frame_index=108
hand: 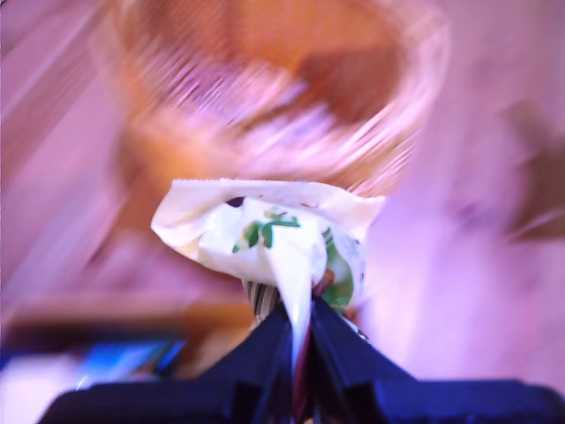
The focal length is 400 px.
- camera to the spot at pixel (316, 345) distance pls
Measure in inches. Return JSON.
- {"result_in": 3.9}
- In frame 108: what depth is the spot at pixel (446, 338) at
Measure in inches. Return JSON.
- {"result_in": 11.0}
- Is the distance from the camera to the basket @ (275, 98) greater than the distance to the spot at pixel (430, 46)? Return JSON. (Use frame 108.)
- {"result": true}
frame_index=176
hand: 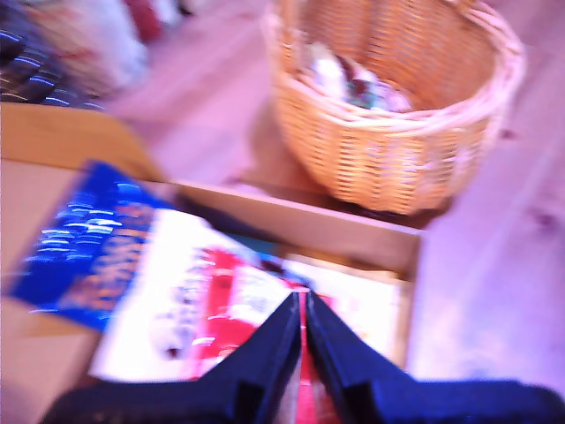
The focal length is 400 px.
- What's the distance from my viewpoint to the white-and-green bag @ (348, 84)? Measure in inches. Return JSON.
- {"result_in": 12.1}
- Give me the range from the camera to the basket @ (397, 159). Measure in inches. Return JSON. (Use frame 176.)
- {"result_in": 11.7}
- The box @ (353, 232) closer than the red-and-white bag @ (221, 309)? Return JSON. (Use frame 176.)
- {"result": false}
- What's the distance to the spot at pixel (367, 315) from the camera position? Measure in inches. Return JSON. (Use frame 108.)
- {"result_in": 11.2}
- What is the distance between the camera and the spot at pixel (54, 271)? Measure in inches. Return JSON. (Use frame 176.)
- {"result_in": 9.8}
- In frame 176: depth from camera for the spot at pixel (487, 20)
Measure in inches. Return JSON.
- {"result_in": 12.7}
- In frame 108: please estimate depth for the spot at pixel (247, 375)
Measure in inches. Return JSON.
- {"result_in": 3.2}
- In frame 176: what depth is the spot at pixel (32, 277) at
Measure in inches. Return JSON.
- {"result_in": 9.5}
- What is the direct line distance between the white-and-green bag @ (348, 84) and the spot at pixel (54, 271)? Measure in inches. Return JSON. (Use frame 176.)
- {"result_in": 9.5}
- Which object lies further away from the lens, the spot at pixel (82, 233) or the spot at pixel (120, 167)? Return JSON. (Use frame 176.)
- {"result": "spot at pixel (120, 167)"}
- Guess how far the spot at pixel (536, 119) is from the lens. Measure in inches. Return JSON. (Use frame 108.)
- {"result_in": 13.9}
